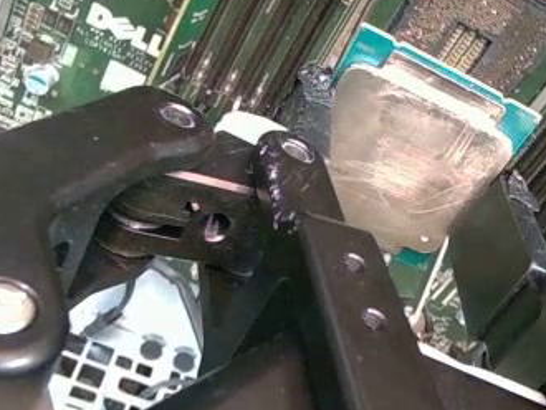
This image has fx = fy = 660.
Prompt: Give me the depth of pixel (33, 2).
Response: 0.224 m

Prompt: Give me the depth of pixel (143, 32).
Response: 0.225 m

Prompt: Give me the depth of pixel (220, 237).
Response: 0.109 m

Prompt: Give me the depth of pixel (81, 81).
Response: 0.239 m

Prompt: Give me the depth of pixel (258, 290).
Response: 0.097 m

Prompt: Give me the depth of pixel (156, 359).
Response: 0.327 m

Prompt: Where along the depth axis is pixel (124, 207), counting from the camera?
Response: 0.102 m

